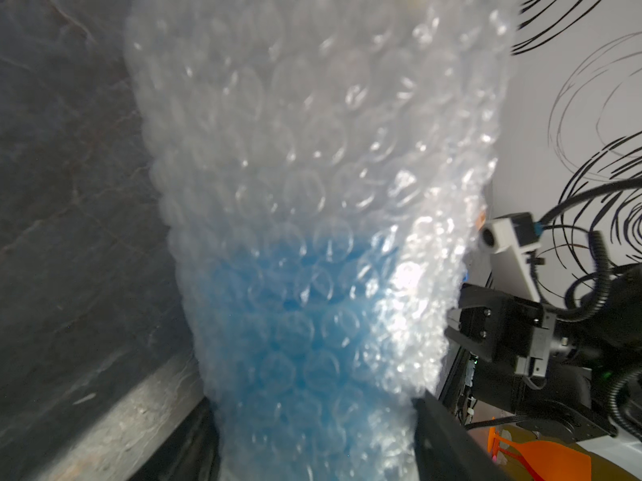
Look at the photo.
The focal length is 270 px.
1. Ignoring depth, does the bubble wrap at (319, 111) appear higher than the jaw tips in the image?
Yes.
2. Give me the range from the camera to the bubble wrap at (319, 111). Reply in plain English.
The distance between the lens and the bubble wrap is 51 millimetres.
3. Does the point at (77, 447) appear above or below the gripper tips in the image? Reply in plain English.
The point at (77, 447) appears below the gripper tips in the image.
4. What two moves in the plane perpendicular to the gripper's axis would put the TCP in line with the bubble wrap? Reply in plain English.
Depth aside, aligning with the bubble wrap needs a move of 1 millimetre to the right and 86 millimetres up.
